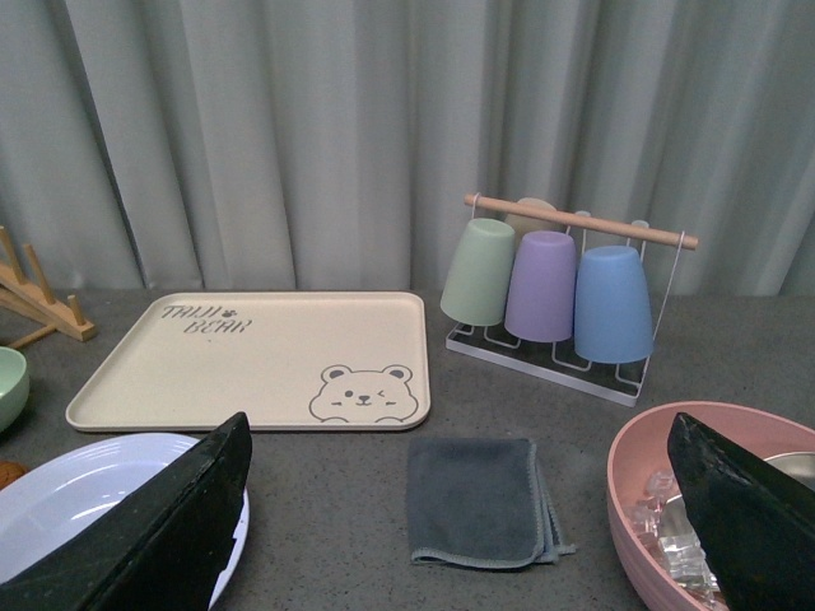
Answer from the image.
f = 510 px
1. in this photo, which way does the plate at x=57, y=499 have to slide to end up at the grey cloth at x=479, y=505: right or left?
right
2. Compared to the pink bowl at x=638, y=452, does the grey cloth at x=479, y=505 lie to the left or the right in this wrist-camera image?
left
